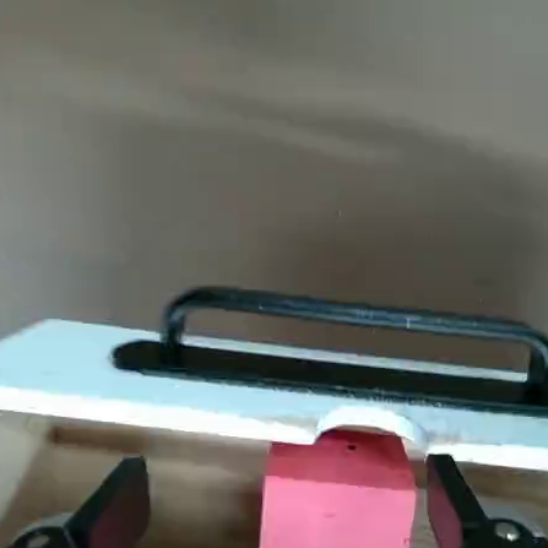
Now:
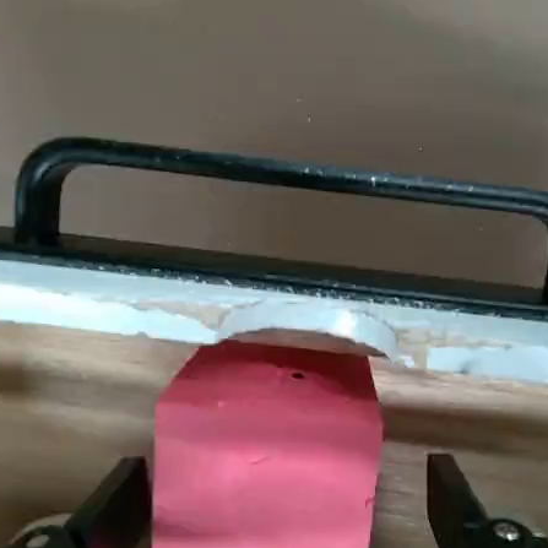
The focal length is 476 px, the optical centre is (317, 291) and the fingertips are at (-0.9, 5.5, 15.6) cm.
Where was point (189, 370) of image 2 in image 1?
[281, 448]
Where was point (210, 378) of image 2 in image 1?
[294, 452]
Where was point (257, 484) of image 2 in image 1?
[329, 530]
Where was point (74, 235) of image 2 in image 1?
[196, 348]
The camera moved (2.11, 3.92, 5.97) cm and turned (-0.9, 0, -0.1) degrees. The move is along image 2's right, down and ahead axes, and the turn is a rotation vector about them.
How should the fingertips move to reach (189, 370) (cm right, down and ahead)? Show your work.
Match in image 1: (281, 448)
Lens distortion: small
Corrected for the turn = (281, 448) rotated by (0.9, 0, 0.1) degrees = (281, 440)
Disparity in x = 281 - 189 = 92 px
Pixels from centre = 281 - 317 = -36 px
Depth = (focal length · move right - pixels from centre · move ahead) / disparity = (476 · 2.11 - (-36) · 5.97) / 92 = (1004.36 - (-214.92)) / 92 = 1219.28 / 92 = 13.3 cm
Right of the camera = (x - centre x) · depth / focal length = (189 - 317) · 13.3 / 476 = -3.6 cm
Down from the camera = (y - centre y) · depth / focal length = (370 - 291) · 13.3 / 476 = 2.2 cm
Offset = (right, down, depth) - fingertips = (-3.6, 2.2, 13.3) - (-0.9, 5.5, 15.6) = (-2.7, -3.3, -2.3) cm
Is that point where the fingertips would close? no
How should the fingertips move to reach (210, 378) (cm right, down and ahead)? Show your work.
Match in image 1: (294, 452)
Lens distortion: small
Corrected for the turn = (294, 452) rotated by (0.9, 0, 0.1) degrees = (294, 444)
Disparity in x = 294 - 210 = 84 px
Pixels from centre = 294 - 317 = -23 px
Depth = (focal length · move right - pixels from centre · move ahead) / disparity = (476 · 2.11 - (-23) · 5.97) / 84 = (1004.36 - (-137.31)) / 84 = 1141.67 / 84 = 13.6 cm
Right of the camera = (x - centre x) · depth / focal length = (210 - 317) · 13.6 / 476 = -3.1 cm
Down from the camera = (y - centre y) · depth / focal length = (378 - 291) · 13.6 / 476 = 2.5 cm
Offset = (right, down, depth) - fingertips = (-3.1, 2.5, 13.6) - (-0.9, 5.5, 15.6) = (-2.2, -3.0, -2.0) cm
Is that point where the fingertips would close? no
